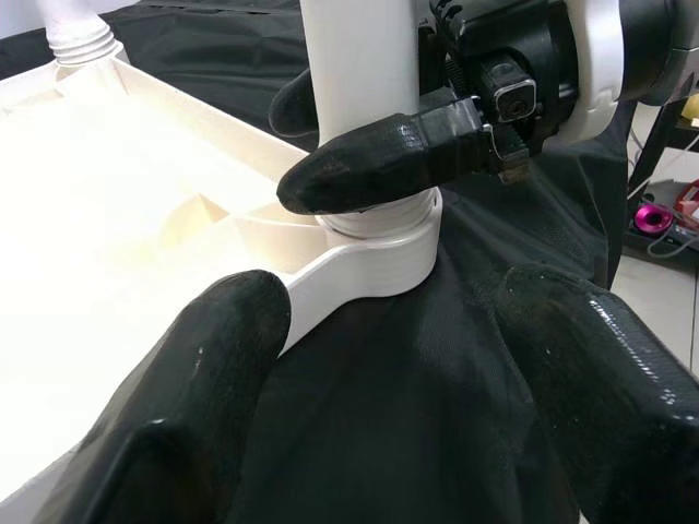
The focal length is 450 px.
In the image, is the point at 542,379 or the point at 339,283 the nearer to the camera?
the point at 542,379

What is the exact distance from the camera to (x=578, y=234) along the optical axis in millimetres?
231

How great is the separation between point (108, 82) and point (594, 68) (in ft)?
1.13

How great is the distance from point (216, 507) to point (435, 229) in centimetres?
14.7

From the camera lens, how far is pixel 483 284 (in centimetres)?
21.3

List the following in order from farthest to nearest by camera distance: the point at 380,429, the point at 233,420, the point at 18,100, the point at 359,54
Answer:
the point at 18,100, the point at 380,429, the point at 359,54, the point at 233,420

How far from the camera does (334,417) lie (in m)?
0.17

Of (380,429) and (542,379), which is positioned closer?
(542,379)

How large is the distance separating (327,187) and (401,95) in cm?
3.8

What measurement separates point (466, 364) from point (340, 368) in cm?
5.3

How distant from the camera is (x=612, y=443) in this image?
0.06 m

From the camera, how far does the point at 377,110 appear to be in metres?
0.14

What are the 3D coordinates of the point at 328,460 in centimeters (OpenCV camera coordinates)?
(-1.0, 7.4, 16.5)

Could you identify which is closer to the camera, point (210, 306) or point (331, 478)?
point (210, 306)

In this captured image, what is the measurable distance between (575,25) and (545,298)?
0.09 meters

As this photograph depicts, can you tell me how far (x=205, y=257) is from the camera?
20.4 cm

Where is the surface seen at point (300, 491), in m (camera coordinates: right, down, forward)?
(-0.019, 0.082, 0.157)

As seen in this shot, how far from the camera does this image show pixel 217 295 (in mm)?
81

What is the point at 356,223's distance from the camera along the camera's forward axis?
17.3 cm

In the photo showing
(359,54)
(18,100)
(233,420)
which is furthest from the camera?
(18,100)

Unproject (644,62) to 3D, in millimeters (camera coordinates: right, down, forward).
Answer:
(90, -61, 138)

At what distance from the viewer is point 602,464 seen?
6.3 centimetres

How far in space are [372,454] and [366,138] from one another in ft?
0.37
